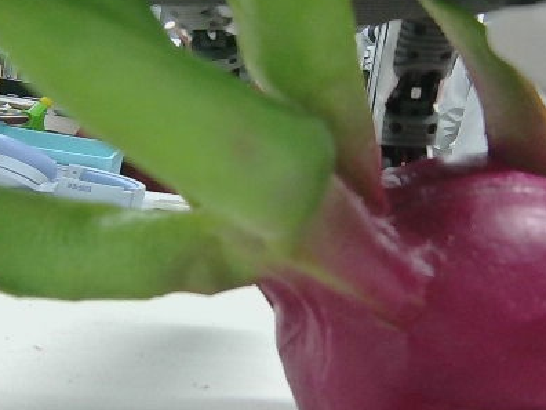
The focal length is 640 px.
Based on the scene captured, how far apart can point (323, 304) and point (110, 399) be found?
0.127 metres

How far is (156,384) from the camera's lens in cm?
23.2

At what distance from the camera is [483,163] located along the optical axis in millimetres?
127

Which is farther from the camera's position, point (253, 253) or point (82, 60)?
point (253, 253)

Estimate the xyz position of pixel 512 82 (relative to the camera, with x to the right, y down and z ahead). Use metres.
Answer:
(0.042, -0.021, 0.110)

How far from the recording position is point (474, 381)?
11.0 centimetres

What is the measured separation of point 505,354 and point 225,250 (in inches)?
1.98

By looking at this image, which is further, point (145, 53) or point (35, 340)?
point (35, 340)

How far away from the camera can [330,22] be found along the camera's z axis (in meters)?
0.093

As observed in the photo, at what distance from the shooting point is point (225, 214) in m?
0.094

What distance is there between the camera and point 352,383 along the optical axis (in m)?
0.118

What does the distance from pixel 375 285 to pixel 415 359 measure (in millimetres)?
15

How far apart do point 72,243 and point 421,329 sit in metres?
0.061

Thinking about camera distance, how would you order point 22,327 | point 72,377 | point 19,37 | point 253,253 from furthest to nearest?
point 22,327
point 72,377
point 253,253
point 19,37

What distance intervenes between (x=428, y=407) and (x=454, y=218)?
34 millimetres

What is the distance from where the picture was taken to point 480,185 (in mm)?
121

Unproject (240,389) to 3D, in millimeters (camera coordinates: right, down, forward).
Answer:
(-12, 68, 239)

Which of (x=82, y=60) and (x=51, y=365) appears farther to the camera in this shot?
(x=51, y=365)

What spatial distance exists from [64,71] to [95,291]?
0.156 ft

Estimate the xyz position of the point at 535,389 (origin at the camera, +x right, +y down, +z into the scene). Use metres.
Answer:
(0.044, 0.031, 0.108)

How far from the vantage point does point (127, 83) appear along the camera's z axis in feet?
0.244

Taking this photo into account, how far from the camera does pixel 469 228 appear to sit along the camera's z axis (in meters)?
0.115

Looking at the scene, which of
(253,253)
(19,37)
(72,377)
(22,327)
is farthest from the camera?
(22,327)
